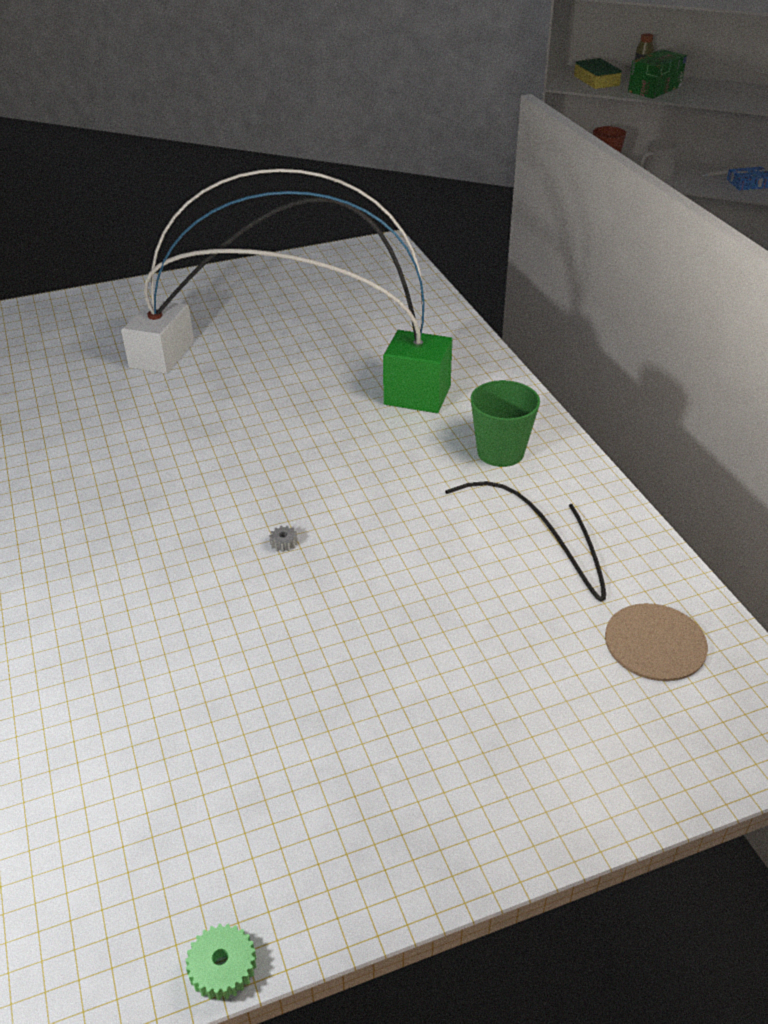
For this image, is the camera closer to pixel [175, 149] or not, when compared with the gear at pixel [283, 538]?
no
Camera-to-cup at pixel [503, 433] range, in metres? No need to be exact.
1.2 meters
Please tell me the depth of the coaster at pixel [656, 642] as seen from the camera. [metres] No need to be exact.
1.0 meters
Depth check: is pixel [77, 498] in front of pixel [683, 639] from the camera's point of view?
no
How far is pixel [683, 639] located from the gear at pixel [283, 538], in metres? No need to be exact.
0.4 meters
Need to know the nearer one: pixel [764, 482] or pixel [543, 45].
pixel [764, 482]
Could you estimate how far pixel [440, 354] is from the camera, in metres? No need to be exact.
1.3 meters
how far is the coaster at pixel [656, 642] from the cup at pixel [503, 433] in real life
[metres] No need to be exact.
0.3 meters
